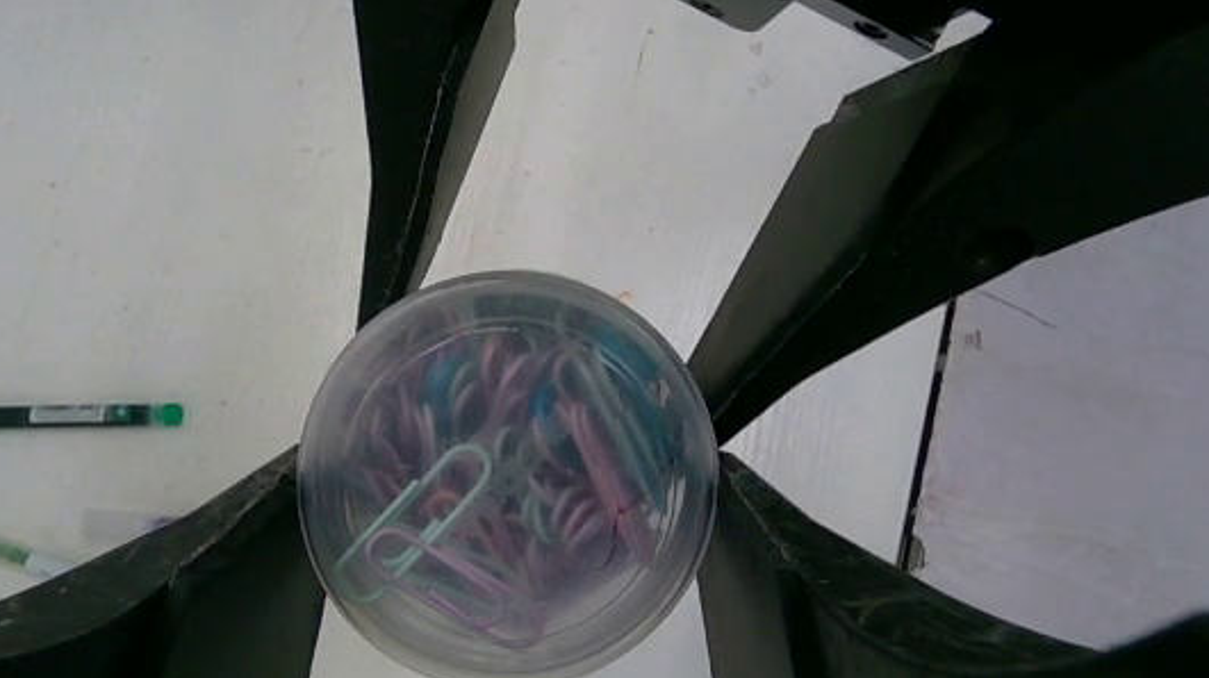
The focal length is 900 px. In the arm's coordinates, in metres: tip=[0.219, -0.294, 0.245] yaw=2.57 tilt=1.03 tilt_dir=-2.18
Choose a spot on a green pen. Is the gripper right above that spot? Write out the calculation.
Green pen: pixel (37, 417)
Spot straight below the gripper: (515, 470)
Offset right in the picture ~ -0.194 m
Offset up in the picture ~ 0.028 m
Picture right, in the arm's axes = (cos(yaw), sin(yaw)) = (cos(2.57), sin(2.57)) = (-0.841, 0.541)
Picture up, in the arm's axes = (-sin(yaw), cos(yaw)) = (-0.541, -0.841)
Move = offset right * picture right + offset up * picture up = -0.194 * (-0.841, 0.541) + 0.028 * (-0.541, -0.841) = (0.148, -0.129) m
New position = tip + move = (0.219, -0.294) + (0.148, -0.129) = (0.367, -0.423) m
Length of the move = sqrt(0.148**2 + (-0.129)**2) = 0.196 m
Lined up (within 0.02 m)? 0.196 >= 0.02, so no
